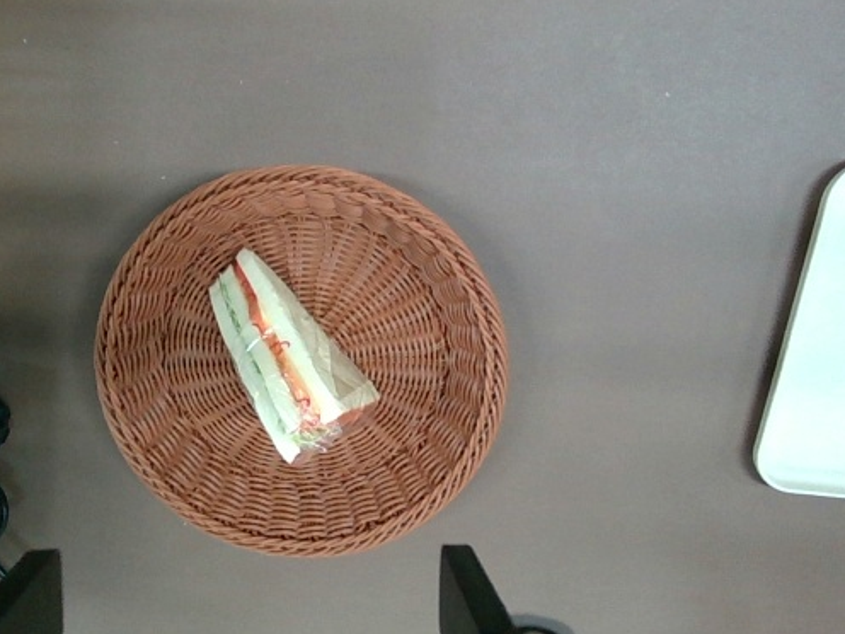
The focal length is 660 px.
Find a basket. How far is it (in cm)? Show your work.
Pixel: (392, 283)
Edges: (96, 360), (506, 360)
Apparent size = 506 - 96 = 410 px
Physical size ~ 29.0 cm
Distance from the camera = focal length * physical size / apparent size = 660 * 29.0 / 410 = 46.7 cm
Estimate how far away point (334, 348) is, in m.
0.478
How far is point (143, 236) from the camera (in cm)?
44.8
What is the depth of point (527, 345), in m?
0.516
